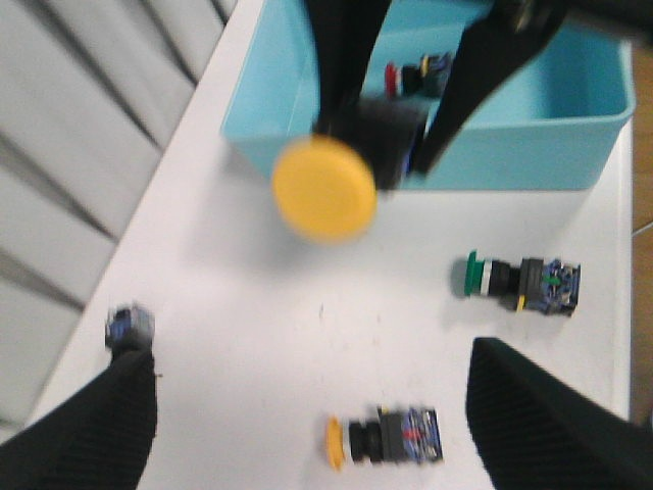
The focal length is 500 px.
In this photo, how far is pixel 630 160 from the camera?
411 mm

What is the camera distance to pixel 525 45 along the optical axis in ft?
0.551

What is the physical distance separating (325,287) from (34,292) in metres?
0.256

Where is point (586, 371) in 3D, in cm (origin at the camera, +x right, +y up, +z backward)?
(17.8, -10.2, -34.7)

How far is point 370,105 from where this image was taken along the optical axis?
0.638 ft

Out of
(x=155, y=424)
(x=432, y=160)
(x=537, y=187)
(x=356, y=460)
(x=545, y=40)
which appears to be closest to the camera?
(x=155, y=424)

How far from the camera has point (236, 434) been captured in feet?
1.298

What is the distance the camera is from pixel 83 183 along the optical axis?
0.468 metres

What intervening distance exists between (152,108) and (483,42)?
45.3cm

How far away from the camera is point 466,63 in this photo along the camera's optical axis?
0.182 meters

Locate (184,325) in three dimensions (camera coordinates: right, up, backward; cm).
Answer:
(-13.0, -9.3, -45.8)

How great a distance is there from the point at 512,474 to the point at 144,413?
0.067 m

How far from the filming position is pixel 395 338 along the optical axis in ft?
1.305

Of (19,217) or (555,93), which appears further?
(555,93)

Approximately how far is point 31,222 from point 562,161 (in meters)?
0.425

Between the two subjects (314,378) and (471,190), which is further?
(471,190)

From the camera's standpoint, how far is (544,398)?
0.080 meters

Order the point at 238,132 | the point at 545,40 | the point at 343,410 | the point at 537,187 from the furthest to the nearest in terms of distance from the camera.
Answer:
1. the point at 238,132
2. the point at 537,187
3. the point at 343,410
4. the point at 545,40

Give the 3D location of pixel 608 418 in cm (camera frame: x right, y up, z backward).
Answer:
(4.1, -2.9, -7.4)

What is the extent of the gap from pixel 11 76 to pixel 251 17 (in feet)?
1.128

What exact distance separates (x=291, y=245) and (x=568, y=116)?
0.273m

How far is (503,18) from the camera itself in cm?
16.6

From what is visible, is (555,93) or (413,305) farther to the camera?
(555,93)
